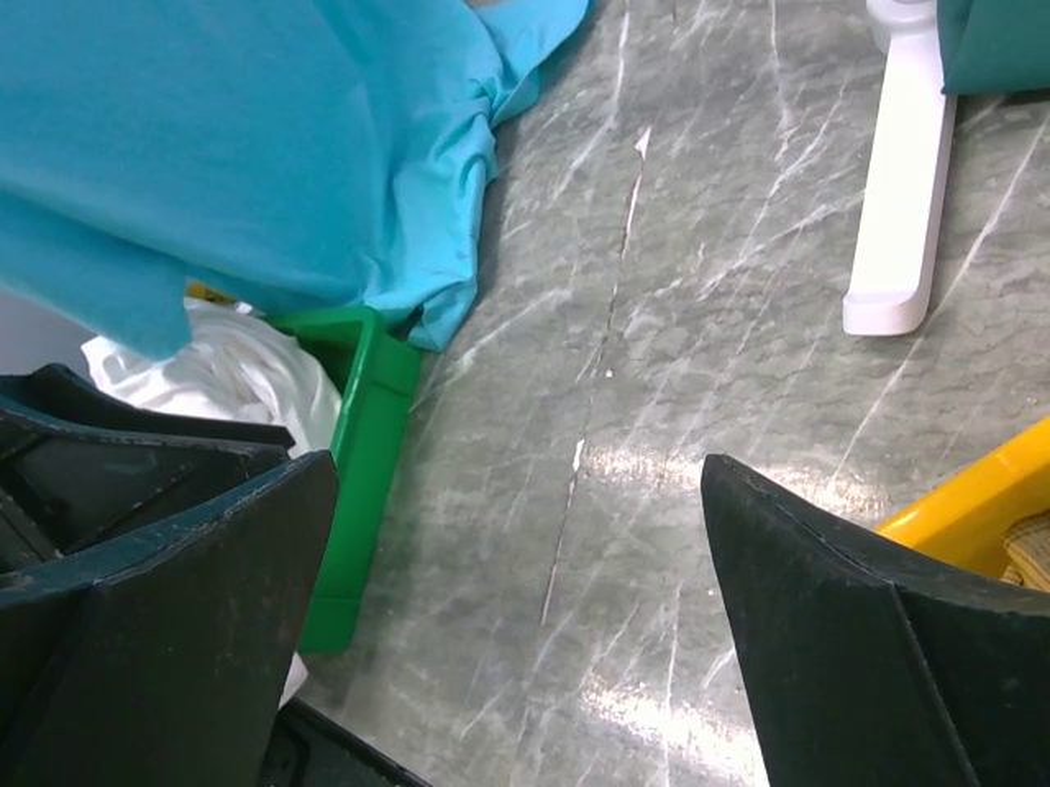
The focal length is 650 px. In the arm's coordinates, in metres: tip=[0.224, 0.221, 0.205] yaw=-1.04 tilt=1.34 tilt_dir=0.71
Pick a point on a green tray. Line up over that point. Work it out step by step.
Green tray: pixel (373, 368)
Where the gripper would land: (793, 565)
Offset right in the picture: about -0.243 m
Offset up in the picture: about 0.146 m
Picture right, in the arm's axes = (cos(yaw), sin(yaw)) = (cos(-1.04), sin(-1.04)) = (0.506, -0.862)
Picture up, in the arm's axes = (-sin(yaw), cos(yaw)) = (0.862, 0.506)
Move = offset right * picture right + offset up * picture up = -0.243 * (0.506, -0.862) + 0.146 * (0.862, 0.506) = (0.003, 0.283) m
New position = tip + move = (0.224, 0.221) + (0.003, 0.283) = (0.227, 0.504) m
Distance to move = sqrt(0.003^2 + 0.283^2) = 0.283 m
Lined up before moving (within 0.02 m)? 0.283 >= 0.02, so no
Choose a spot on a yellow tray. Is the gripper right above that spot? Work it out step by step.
Yellow tray: pixel (957, 525)
Where the gripper would land: (793, 565)
Offset right in the picture: about 0.072 m
Offset up in the picture: about 0.001 m
Picture right, in the arm's axes = (cos(yaw), sin(yaw)) = (cos(-1.04), sin(-1.04)) = (0.506, -0.862)
Picture up, in the arm's axes = (-sin(yaw), cos(yaw)) = (0.862, 0.506)
Move = offset right * picture right + offset up * picture up = 0.072 * (0.506, -0.862) + 0.001 * (0.862, 0.506) = (0.037, -0.062) m
New position = tip + move = (0.224, 0.221) + (0.037, -0.062) = (0.261, 0.159) m
Distance to move = sqrt(0.037^2 + (-0.062)^2) = 0.072 m
Lined up (within 0.02 m)? 0.072 >= 0.02, so no
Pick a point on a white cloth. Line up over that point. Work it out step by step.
White cloth: pixel (241, 369)
Where the gripper would land: (793, 565)
Offset right in the picture: about -0.348 m
Offset up in the picture: about 0.160 m
Picture right, in the arm's axes = (cos(yaw), sin(yaw)) = (cos(-1.04), sin(-1.04)) = (0.506, -0.862)
Picture up, in the arm's axes = (-sin(yaw), cos(yaw)) = (0.862, 0.506)
Move = offset right * picture right + offset up * picture up = -0.348 * (0.506, -0.862) + 0.160 * (0.862, 0.506) = (-0.038, 0.381) m
New position = tip + move = (0.224, 0.221) + (-0.038, 0.381) = (0.186, 0.602) m
Distance to move = sqrt((-0.038)^2 + 0.381^2) = 0.383 m
Lined up before moving (within 0.02 m)? 0.383 >= 0.02, so no
